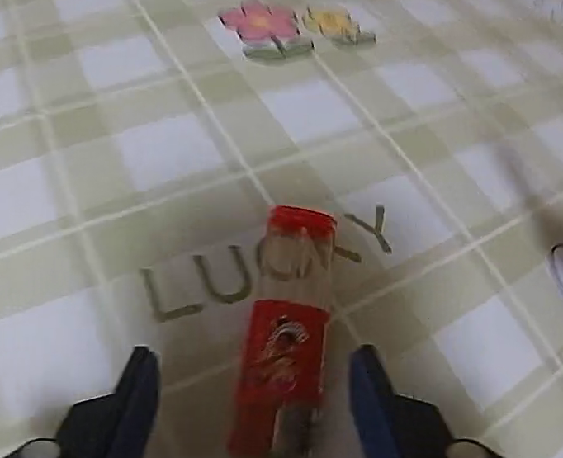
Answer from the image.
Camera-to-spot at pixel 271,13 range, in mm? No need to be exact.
258 millimetres.

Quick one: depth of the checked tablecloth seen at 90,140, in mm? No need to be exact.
186 millimetres.

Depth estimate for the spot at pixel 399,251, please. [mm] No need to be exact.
180 millimetres.

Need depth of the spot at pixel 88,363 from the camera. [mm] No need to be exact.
137 millimetres.

